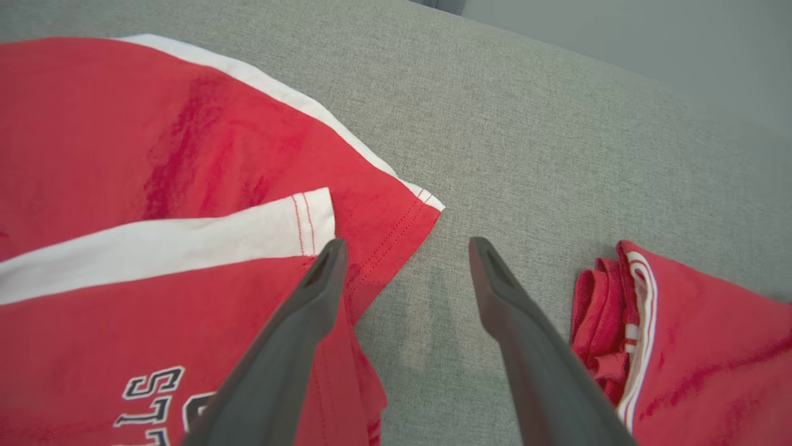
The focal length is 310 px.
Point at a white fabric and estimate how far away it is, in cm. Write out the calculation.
Pixel: (150, 248)
Endpoints: (159, 220), (169, 273)
Size in pixels = sqrt((169 - 159)**2 + (273 - 220)**2) = 54 px
Real size ~ 2.4 cm
Distance from the camera = focal length * real size / size in pixels = 310 * 2.4 / 54 = 13.8 cm
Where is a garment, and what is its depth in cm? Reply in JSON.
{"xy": [683, 338], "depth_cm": 17.3}
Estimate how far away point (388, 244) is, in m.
0.170
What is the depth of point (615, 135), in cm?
23.2
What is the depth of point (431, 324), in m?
0.174
